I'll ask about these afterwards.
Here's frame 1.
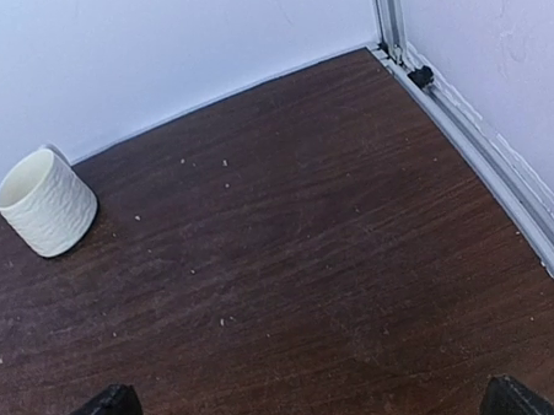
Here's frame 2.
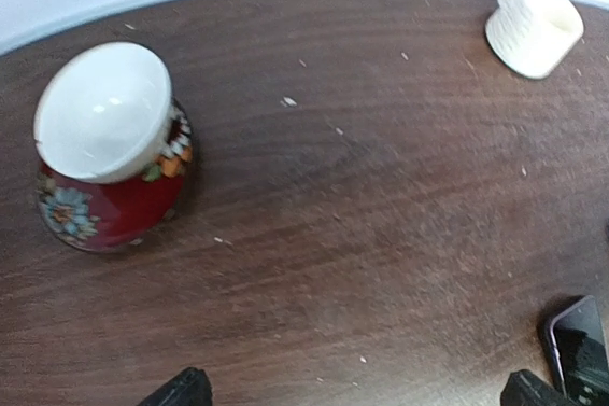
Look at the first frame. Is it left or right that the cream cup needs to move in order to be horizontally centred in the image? right
